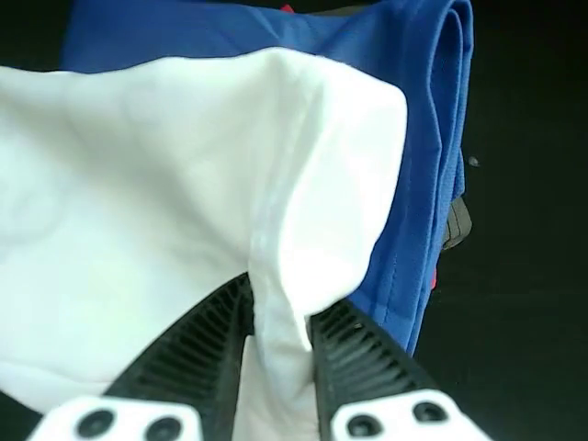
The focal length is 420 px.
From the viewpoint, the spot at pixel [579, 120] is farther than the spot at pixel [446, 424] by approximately 25.2 centimeters.
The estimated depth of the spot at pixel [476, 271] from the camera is 29.9 centimeters.
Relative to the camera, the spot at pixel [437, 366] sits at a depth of 28.7 centimeters.
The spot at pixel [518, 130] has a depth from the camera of 31.3 centimeters.
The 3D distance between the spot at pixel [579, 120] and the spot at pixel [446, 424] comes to 33.9 centimeters.
